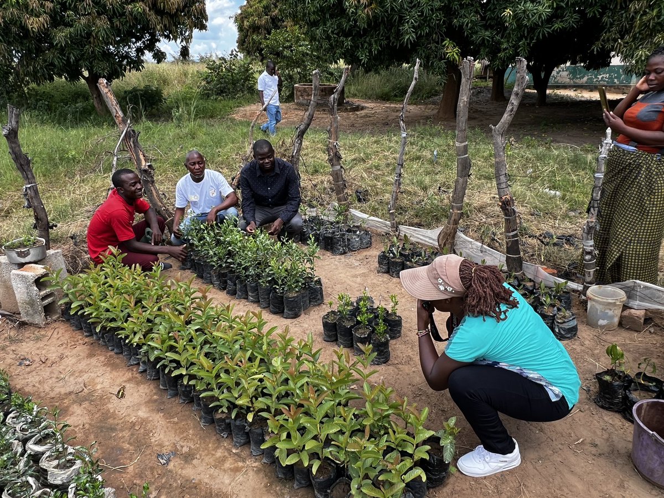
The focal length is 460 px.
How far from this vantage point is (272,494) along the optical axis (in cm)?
232

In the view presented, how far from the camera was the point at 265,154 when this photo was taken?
15.4 ft

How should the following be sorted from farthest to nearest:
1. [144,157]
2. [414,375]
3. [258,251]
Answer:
[144,157] > [258,251] > [414,375]

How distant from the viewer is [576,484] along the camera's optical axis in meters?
2.29

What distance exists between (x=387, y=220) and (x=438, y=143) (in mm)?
3133

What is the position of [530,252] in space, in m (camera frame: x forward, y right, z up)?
(4.48, 1.94, -0.03)

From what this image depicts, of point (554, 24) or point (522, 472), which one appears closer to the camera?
point (522, 472)

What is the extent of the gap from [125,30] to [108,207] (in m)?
8.29

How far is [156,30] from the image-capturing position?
10.8 m

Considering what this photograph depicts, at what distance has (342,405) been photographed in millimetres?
2330

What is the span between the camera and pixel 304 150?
8.02 meters

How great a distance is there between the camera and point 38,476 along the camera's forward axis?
7.34 ft

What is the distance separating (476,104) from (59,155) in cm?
1040

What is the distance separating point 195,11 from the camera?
11.0 meters

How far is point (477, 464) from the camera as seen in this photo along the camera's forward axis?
2322 mm

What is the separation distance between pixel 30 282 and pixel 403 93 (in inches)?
527

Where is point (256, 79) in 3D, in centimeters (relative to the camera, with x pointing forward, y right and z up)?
(1545, -254, 570)

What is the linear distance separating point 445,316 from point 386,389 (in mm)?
1478

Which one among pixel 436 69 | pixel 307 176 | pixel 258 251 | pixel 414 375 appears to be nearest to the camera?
pixel 414 375

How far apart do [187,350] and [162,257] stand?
2560mm

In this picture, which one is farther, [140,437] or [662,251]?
[662,251]

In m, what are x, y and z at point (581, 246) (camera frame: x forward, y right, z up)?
(4.50, 2.44, 0.02)

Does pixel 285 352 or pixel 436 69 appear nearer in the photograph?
pixel 285 352
